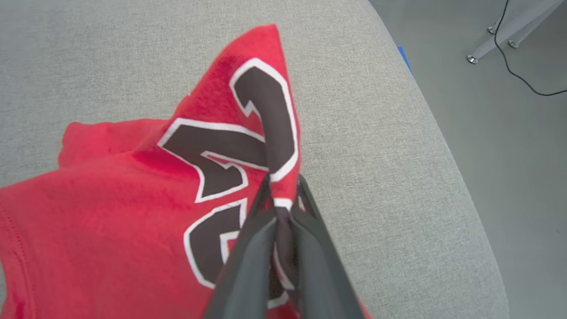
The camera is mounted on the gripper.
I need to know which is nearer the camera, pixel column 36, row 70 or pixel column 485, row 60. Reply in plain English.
Looks like pixel column 36, row 70.
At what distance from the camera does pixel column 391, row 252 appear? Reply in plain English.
8.1 inches.
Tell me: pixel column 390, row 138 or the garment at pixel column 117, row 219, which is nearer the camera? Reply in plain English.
Closer: the garment at pixel column 117, row 219
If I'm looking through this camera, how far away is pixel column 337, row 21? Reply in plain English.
Looks like 12.1 inches.
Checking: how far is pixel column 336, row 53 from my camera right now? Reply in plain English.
I'd say 11.1 inches.
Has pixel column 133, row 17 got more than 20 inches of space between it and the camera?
No
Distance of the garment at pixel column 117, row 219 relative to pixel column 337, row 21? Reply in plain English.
Just about 12.3 inches.
